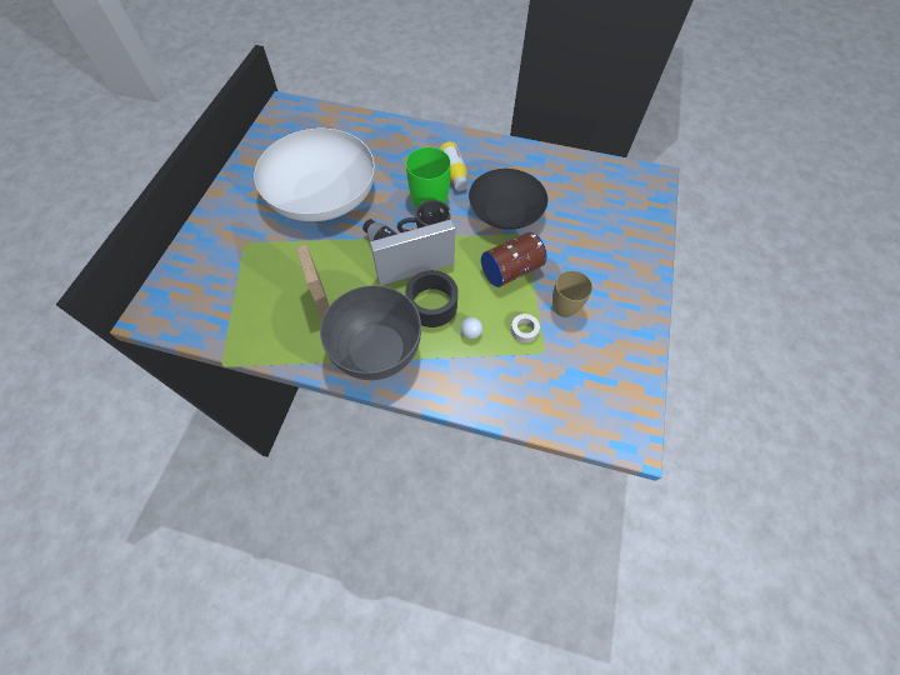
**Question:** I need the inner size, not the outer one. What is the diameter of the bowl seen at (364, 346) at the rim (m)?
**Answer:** 0.16 meters.

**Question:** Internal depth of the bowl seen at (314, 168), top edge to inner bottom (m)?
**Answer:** 0.06 meters.

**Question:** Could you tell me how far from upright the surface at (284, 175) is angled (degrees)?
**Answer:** 61°.

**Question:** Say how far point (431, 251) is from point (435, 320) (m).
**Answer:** 0.14 meters.

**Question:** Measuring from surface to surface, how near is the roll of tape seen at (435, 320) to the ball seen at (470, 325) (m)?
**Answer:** 0.03 meters.

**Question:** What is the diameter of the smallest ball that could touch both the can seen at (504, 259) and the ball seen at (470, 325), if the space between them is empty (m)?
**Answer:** 0.08 meters.

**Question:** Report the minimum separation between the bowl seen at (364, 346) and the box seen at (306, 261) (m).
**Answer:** 0.03 meters.

